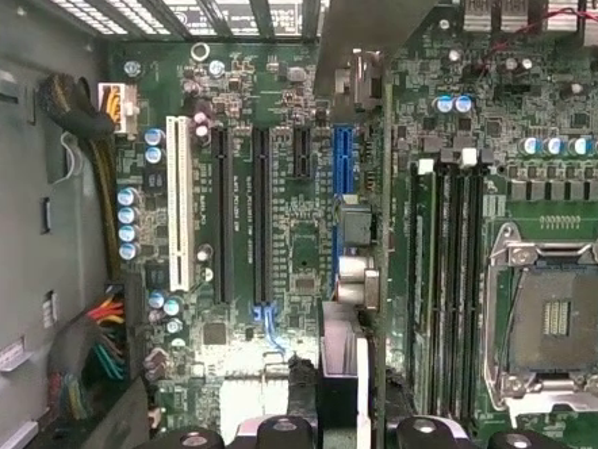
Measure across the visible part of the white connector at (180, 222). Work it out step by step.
Real size ~ 8.6 cm
Opposite edges: (178, 116), (182, 291)
Size in pixels = sqrt((182 - 178)**2 + (291 - 116)**2) = 175 px
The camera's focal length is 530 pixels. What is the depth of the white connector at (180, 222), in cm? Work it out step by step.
Depth = focal length * real size / size in pixels = 530 * 8.6 / 175 = 26.0 cm
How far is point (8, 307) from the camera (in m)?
0.19
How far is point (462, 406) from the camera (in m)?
0.29
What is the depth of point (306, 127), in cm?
26.3
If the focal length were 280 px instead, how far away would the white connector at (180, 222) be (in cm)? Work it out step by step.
Depth = focal length * real size / size in pixels = 280 * 8.6 / 175 = 13.8 cm
